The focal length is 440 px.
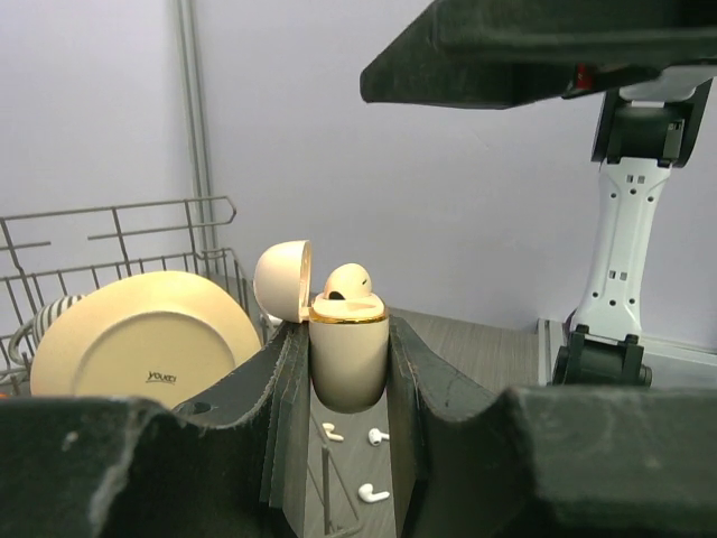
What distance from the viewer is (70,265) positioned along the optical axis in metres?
0.717

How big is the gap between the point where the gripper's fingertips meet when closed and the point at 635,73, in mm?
143

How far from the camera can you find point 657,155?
1.467 ft

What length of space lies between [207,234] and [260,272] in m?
0.936

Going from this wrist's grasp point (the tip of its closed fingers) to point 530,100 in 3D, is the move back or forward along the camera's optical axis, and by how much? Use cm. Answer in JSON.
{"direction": "forward", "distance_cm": 5.2}

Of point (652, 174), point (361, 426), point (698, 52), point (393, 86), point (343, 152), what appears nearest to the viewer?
point (698, 52)

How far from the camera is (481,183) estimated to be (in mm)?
755

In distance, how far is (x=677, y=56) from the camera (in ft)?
0.403

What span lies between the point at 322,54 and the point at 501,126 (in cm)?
34.0

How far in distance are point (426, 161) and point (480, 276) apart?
0.754ft

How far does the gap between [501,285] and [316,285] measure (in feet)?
1.235

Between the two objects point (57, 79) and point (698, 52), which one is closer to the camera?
point (698, 52)

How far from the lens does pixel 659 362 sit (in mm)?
689

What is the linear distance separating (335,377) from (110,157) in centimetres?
80.1

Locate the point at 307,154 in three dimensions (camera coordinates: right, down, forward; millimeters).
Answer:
(-101, -228, 853)

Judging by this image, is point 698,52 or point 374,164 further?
point 374,164

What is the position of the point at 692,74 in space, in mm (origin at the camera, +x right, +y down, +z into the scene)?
(253, -150, 331)

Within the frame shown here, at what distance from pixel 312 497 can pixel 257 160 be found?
26.10 inches

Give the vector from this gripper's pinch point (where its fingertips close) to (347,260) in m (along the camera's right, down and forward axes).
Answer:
(-0.021, -0.040, 0.745)

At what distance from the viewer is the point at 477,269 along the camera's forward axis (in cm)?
80.8

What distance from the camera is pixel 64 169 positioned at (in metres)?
0.683

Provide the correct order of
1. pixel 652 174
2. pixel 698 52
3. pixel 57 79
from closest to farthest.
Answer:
pixel 698 52, pixel 652 174, pixel 57 79

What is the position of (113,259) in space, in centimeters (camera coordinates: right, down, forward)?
(-44.6, -2.2, 79.2)

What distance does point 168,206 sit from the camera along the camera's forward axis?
89.7 cm

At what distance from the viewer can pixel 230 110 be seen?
882mm

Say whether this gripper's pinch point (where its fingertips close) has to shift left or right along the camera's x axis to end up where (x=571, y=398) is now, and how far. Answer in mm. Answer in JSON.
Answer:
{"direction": "right", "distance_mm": 20}

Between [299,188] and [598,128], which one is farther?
[299,188]
